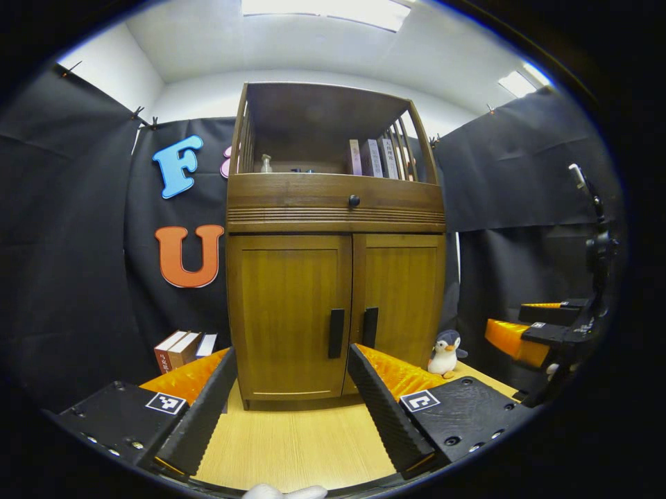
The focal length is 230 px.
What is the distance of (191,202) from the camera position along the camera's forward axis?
827mm

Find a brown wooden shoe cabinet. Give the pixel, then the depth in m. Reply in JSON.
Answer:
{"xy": [334, 208], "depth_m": 0.495}

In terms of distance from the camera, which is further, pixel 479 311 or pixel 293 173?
pixel 479 311

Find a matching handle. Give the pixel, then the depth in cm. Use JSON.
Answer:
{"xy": [370, 327], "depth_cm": 50.8}

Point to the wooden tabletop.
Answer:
[292, 436]

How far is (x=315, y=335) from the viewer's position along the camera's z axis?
0.49m

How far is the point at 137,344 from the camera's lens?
0.63m

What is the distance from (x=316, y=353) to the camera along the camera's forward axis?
494 mm

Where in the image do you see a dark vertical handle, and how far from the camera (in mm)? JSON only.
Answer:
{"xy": [336, 333], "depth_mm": 471}

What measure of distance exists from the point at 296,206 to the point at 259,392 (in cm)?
57.0

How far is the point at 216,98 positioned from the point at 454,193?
5.251 feet

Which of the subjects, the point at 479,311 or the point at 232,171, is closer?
the point at 232,171

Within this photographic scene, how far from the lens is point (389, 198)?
527 mm

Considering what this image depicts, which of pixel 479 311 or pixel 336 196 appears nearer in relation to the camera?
pixel 336 196

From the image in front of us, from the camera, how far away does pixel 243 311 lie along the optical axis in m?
0.45

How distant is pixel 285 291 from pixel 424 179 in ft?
4.02

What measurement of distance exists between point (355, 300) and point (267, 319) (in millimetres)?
211

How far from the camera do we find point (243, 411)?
0.46 m

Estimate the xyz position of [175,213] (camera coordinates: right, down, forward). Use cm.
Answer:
(-69.4, -19.2, 79.9)

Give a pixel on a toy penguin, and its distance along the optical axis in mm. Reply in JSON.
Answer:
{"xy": [445, 353], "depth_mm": 646}

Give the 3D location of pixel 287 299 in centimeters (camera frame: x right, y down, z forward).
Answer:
(-9.9, 12.6, 47.5)

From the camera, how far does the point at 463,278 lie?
118.8 cm
